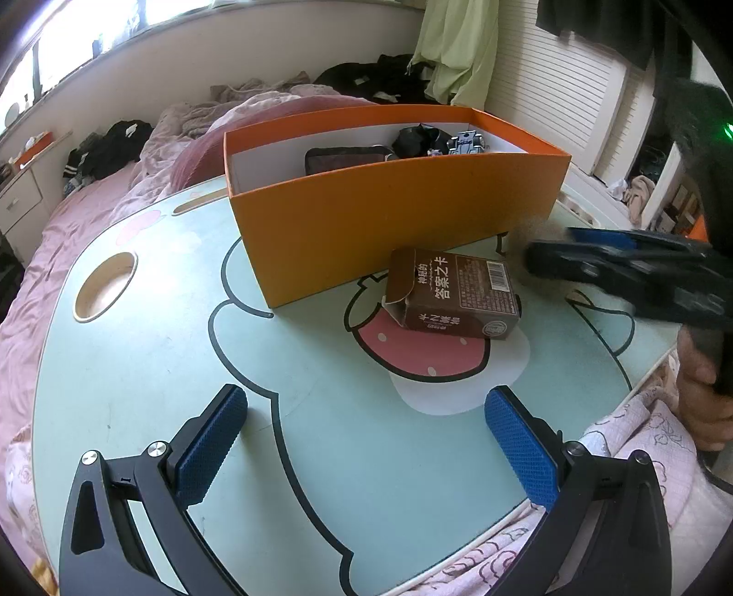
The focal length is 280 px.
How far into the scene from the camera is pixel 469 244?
7.07 inches

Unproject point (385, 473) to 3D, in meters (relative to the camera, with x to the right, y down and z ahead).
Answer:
(0.007, 0.066, 0.092)

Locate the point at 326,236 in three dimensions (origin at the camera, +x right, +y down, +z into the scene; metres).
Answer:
(-0.018, -0.028, 0.125)

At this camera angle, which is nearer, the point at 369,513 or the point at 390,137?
the point at 369,513

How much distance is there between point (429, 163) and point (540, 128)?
101.6 cm

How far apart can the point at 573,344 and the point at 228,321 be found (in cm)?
19.3

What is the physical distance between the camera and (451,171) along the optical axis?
0.410ft

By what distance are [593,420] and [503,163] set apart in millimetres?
148

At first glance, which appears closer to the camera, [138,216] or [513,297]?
[513,297]

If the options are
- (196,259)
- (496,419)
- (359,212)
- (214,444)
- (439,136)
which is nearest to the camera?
(214,444)

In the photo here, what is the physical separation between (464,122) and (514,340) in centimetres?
23.3

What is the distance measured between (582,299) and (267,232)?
19.4 cm

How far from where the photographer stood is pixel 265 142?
18.3 cm

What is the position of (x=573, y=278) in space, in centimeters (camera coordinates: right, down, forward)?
(9.6, -1.0, 10.6)

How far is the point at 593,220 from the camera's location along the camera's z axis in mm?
228

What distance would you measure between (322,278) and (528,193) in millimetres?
154

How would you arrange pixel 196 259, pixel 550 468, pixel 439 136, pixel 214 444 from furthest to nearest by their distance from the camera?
pixel 439 136 → pixel 196 259 → pixel 214 444 → pixel 550 468

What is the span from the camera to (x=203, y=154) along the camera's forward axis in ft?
0.844

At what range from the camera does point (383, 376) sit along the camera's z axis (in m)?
0.119

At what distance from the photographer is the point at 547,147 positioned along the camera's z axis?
0.570 feet

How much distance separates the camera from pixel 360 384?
116mm

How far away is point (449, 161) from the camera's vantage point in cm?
12.0

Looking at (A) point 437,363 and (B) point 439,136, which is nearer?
(A) point 437,363
